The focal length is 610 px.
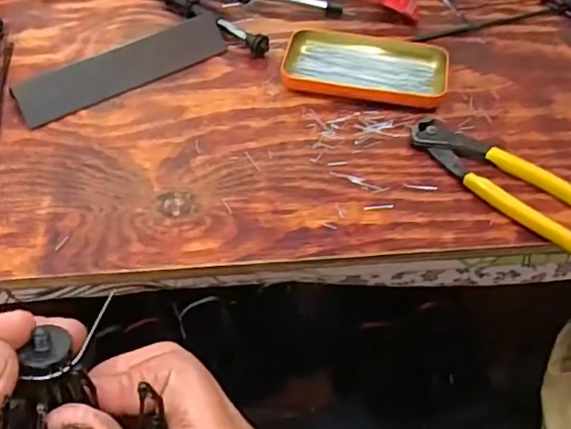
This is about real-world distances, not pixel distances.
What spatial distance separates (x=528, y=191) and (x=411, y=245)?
0.374 feet

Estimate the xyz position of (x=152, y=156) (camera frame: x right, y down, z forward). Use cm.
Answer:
(-10.9, -4.7, 49.3)

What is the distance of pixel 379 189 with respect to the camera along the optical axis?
1.581ft

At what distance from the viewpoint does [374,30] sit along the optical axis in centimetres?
62.6

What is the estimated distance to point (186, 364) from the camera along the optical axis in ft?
0.76

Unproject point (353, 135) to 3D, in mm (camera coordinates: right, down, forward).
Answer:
(58, -67, 520)

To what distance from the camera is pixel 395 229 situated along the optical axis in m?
0.46

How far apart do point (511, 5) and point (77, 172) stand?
0.49 metres

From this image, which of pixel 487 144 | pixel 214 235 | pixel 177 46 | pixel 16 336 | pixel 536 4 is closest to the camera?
pixel 16 336

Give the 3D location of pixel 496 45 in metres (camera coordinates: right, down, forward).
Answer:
(0.213, -0.170, 0.617)

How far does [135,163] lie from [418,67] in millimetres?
277

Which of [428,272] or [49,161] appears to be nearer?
[49,161]

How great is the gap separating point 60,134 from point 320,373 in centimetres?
78.0

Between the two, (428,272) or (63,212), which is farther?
(428,272)

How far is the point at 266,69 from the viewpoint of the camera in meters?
0.58

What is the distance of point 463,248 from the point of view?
0.46 meters

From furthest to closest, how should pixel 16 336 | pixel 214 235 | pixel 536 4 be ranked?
1. pixel 536 4
2. pixel 214 235
3. pixel 16 336

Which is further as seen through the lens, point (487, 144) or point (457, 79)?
point (457, 79)

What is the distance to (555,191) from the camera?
1.587 ft

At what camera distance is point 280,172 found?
48.9 cm

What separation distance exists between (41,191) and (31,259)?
0.07 metres

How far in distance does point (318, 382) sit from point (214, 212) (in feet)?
2.50

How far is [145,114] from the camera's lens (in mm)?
524
